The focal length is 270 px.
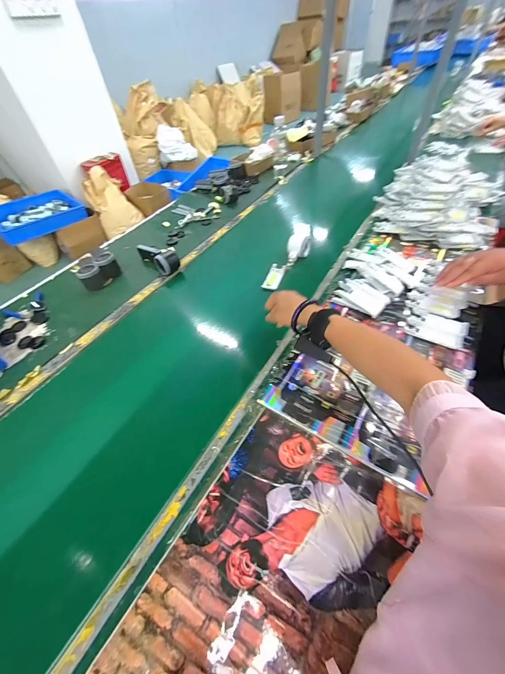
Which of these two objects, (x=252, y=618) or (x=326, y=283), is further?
(x=326, y=283)

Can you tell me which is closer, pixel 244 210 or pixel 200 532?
pixel 200 532

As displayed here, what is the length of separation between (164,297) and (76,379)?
0.310m

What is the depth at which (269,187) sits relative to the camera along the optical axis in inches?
44.77

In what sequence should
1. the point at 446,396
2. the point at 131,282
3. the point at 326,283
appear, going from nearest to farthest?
the point at 446,396 → the point at 326,283 → the point at 131,282

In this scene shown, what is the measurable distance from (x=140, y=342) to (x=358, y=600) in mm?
678

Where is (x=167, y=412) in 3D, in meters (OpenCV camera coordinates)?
(-0.211, 0.187, 0.668)

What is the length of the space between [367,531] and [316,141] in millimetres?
1545

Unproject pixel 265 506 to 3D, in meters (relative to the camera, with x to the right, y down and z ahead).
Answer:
(0.019, 0.252, 0.401)

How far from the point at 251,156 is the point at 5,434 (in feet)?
4.568

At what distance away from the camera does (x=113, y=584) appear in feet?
1.198

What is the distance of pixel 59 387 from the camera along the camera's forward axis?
0.619 metres

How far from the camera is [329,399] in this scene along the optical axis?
0.500 m

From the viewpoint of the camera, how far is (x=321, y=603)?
1.087 feet

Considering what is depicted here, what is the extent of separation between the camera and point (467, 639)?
0.589 feet

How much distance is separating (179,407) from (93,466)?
0.213 metres

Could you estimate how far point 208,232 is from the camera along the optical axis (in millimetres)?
954

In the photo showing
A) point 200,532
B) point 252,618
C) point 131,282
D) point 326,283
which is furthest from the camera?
point 131,282

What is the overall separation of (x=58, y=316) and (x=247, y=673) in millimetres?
784

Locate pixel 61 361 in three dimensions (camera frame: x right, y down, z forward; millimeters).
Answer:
(-440, 57, 619)

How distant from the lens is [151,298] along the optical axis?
0.764m

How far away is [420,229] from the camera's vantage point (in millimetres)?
795
